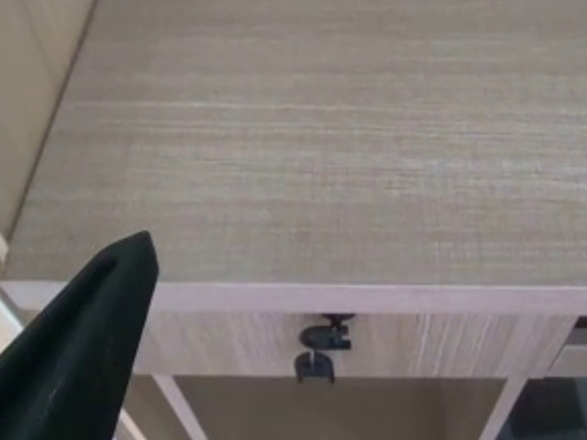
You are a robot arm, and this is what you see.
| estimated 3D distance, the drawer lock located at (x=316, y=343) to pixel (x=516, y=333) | 0.124 m. |
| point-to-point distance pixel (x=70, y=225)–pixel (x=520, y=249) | 0.237 m. |
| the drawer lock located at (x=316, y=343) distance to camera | 0.377 m. |
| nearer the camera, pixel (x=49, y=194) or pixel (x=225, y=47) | Pixel (x=49, y=194). |
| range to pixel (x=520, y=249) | 0.342 m. |
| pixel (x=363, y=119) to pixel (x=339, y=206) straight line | 0.069 m. |
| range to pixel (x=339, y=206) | 0.364 m. |
